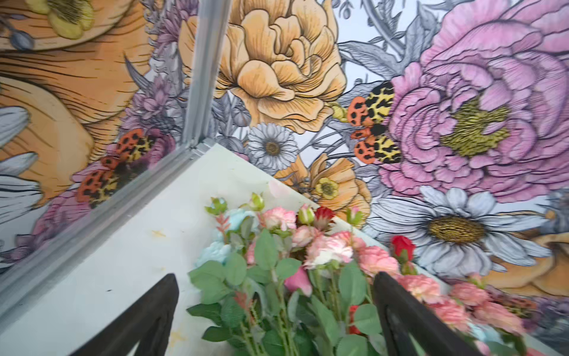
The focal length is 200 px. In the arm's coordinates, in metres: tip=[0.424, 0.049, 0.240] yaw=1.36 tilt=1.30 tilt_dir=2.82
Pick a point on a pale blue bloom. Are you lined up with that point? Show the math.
Pale blue bloom: at (234, 219)
Spot straight below the gripper: (213, 347)
Offset right in the image ≈ -0.004 m
Offset up in the image ≈ 0.144 m
Image right, in the arm's axes = (cos(yaw), sin(yaw)) = (cos(1.36), sin(1.36)) = (0.209, 0.978)
Image up, in the arm's axes = (-sin(yaw), cos(yaw)) = (-0.978, 0.209)
Move = offset right × image right + offset up × image up = -0.004 × (0.209, 0.978) + 0.144 × (-0.978, 0.209) = (-0.142, 0.026) m
Target = tip + move = (0.424, 0.049) + (-0.142, 0.026) = (0.282, 0.075) m
Distance to move = √((-0.142)² + 0.026²) = 0.144 m
Lined up (within 0.02 m)? 0.144 ≥ 0.02, so no
